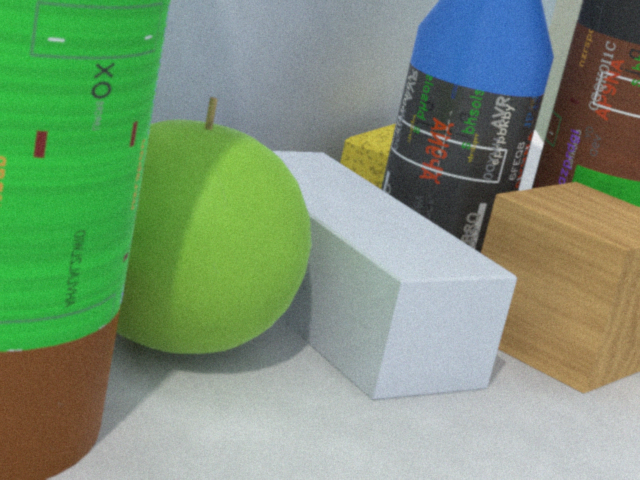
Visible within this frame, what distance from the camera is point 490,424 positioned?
414 millimetres

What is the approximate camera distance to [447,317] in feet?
1.363

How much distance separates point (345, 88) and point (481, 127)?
0.123 metres

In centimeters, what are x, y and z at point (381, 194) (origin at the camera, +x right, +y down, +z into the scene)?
(2.3, -1.7, 48.2)

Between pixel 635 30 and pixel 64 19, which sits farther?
pixel 635 30

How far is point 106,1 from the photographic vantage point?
0.286m

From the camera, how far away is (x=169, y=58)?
0.471m

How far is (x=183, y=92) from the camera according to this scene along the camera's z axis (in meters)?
0.486

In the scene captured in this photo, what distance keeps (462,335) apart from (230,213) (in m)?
0.095

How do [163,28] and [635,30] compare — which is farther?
[635,30]

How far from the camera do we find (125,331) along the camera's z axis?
15.64 inches

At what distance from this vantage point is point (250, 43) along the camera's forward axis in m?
0.514

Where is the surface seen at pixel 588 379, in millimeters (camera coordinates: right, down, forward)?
(96, 50, 451)

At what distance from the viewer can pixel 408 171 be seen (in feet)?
1.652

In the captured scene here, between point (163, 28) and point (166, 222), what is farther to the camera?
point (166, 222)

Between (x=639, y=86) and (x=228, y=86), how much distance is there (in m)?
0.163

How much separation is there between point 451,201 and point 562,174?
52 millimetres
